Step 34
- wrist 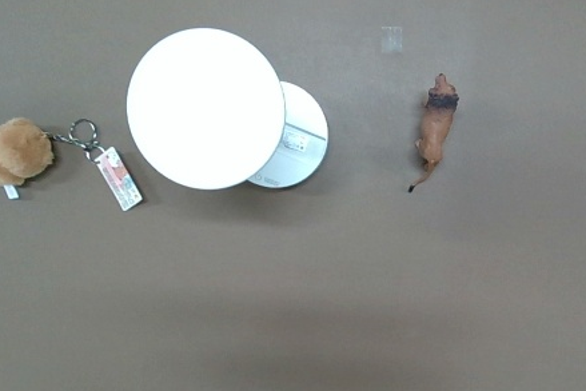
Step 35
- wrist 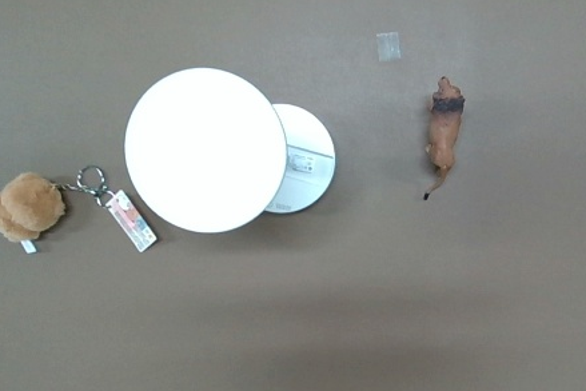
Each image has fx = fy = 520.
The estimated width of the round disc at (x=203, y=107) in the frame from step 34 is 0.115 metres.
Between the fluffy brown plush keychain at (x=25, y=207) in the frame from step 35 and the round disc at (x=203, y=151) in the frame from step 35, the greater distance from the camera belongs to the fluffy brown plush keychain.
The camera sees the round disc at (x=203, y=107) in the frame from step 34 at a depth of 0.382 metres.
